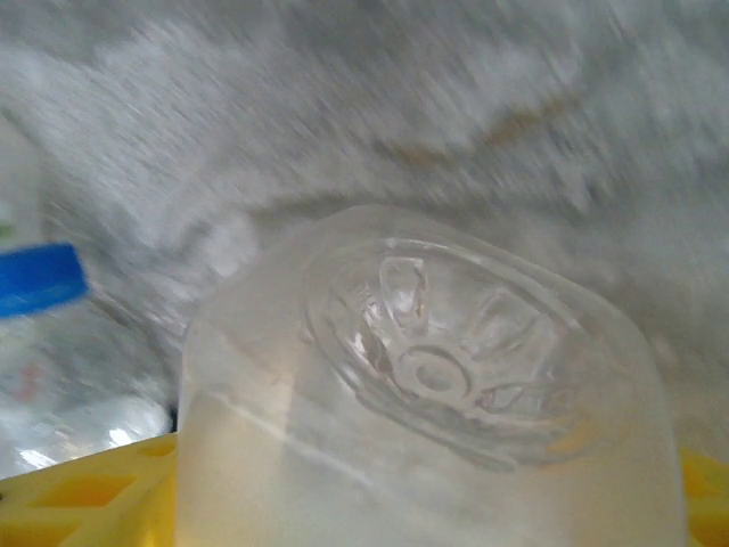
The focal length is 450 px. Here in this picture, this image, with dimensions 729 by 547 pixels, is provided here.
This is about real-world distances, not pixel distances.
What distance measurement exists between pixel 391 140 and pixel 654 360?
0.208 feet

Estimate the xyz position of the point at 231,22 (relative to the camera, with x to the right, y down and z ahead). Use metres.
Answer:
(-0.030, -0.056, 0.098)

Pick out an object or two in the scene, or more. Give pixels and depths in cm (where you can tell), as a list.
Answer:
- blue cap (34, 279): 13.1 cm
- clear bottle (422, 399)

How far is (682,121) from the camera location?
6.5 cm

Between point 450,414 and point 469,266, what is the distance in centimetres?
2.9

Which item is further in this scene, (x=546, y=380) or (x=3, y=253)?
(x=3, y=253)

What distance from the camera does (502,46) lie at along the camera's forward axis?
0.07m

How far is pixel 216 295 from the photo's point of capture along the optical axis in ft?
0.42

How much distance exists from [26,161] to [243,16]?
10.7 cm

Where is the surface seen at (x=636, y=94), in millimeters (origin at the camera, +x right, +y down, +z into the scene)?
(41, -27, 66)

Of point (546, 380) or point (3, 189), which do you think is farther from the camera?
point (3, 189)

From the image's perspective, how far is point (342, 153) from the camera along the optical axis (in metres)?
0.10

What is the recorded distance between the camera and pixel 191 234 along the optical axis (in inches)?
5.17

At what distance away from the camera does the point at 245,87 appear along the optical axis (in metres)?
0.10

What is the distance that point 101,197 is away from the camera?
14.8 centimetres

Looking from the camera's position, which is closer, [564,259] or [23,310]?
[564,259]

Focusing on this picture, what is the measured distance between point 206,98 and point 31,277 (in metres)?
0.08

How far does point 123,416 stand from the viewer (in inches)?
7.68
